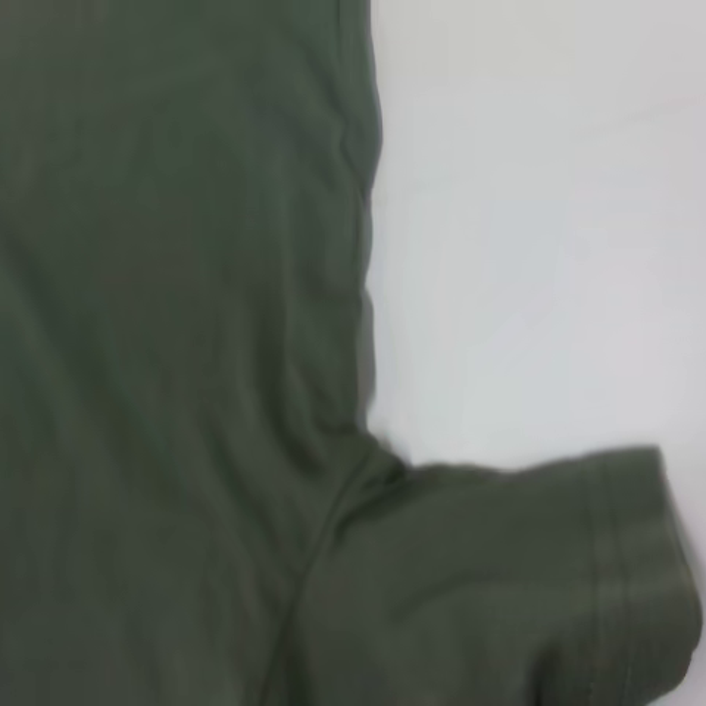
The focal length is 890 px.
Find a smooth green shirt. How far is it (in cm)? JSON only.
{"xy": [105, 489], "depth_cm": 34.8}
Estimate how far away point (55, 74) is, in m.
0.506
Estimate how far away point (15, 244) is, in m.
0.447
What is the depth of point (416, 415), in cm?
30.8
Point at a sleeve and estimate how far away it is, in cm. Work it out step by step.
Position in the image: (465, 587)
Edge pixels: (308, 577), (692, 577)
Apparent span = 692 - 308 = 384 px
Actual span: about 11.3 cm
Depth = focal length * actual span / apparent span = 890 * 11.3 / 384 = 26.2 cm
